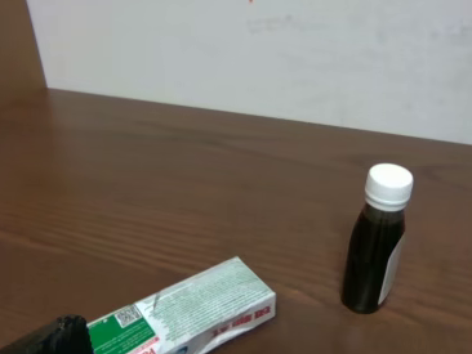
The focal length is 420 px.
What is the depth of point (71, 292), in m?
0.323
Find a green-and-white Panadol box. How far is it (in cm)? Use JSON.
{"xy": [155, 335], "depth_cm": 25.5}
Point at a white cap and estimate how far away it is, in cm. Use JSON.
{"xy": [390, 178], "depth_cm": 27.1}
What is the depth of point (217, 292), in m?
0.290
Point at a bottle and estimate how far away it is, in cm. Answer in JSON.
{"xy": [375, 242], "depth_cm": 28.7}
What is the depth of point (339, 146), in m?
0.563
